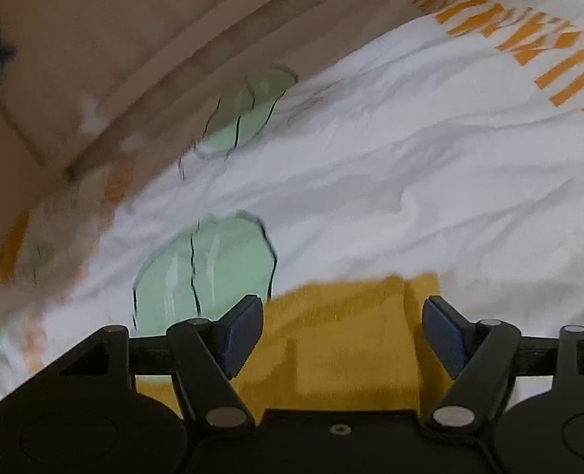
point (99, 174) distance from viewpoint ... 95cm
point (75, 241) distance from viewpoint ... 81cm
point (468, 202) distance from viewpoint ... 22cm
